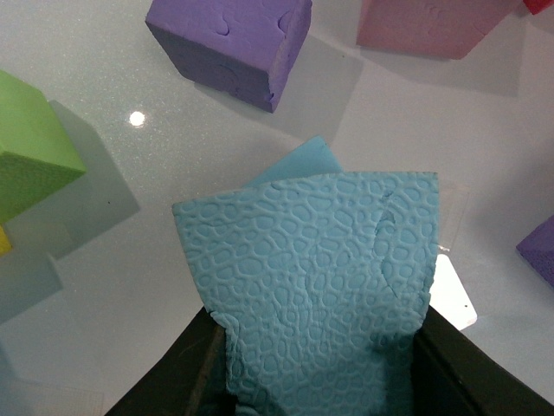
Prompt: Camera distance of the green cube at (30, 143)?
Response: About 164 mm

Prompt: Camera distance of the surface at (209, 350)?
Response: About 68 mm

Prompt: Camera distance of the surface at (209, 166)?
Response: About 207 mm

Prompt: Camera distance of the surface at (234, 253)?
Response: About 75 mm

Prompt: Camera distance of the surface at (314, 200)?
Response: About 75 mm

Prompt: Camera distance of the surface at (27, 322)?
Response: About 206 mm

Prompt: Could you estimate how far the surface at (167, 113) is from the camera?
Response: About 210 mm

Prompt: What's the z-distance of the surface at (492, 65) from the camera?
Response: About 204 mm

